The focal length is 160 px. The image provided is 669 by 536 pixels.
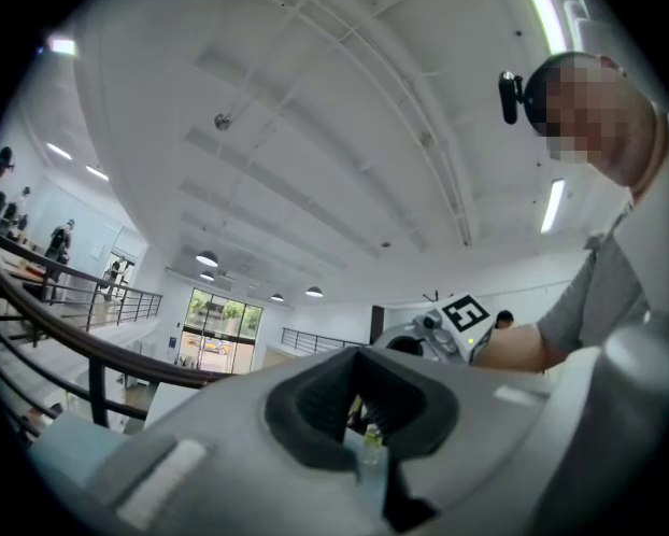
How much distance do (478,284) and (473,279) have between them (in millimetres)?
178

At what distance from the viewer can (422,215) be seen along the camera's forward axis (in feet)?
11.126

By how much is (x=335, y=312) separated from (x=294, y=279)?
7.500 feet

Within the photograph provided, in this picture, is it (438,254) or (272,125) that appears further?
(438,254)

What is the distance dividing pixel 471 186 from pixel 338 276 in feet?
16.861

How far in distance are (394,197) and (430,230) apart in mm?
1490

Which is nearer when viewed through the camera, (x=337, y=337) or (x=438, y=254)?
(x=438, y=254)

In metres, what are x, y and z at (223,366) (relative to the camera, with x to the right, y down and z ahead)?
(-4.686, 4.098, 5.487)

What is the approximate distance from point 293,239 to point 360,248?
209.5 cm

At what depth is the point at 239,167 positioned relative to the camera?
2.783m

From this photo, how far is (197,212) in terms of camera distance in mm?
3845

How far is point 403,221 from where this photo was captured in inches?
143.90

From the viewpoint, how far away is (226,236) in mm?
4616

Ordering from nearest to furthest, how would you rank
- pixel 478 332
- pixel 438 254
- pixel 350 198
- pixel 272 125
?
pixel 478 332 → pixel 272 125 → pixel 350 198 → pixel 438 254

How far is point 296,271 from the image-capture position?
20.649ft

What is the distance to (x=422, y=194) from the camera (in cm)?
285.9

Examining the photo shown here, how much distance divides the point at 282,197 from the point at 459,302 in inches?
157.00

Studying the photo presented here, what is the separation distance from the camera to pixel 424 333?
211 mm

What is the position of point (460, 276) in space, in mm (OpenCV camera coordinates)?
(3310, 218, 3584)

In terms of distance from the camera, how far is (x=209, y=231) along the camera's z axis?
4277 mm

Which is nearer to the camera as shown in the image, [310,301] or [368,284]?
[368,284]

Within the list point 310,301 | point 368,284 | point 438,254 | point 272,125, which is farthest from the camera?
point 310,301

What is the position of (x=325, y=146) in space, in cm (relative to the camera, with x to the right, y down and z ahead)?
(-16.7, -196.0, 227.1)
